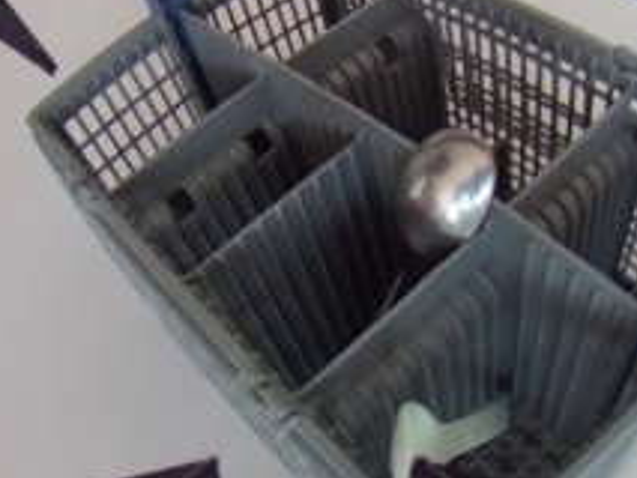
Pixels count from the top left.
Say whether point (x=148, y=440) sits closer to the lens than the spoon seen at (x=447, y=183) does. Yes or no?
No.
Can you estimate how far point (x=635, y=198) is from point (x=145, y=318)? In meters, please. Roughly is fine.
0.23
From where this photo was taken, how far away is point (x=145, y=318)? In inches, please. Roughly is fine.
13
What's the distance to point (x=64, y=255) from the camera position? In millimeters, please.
361
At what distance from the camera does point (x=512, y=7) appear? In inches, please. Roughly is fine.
9
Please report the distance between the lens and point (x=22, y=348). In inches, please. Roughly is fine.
13
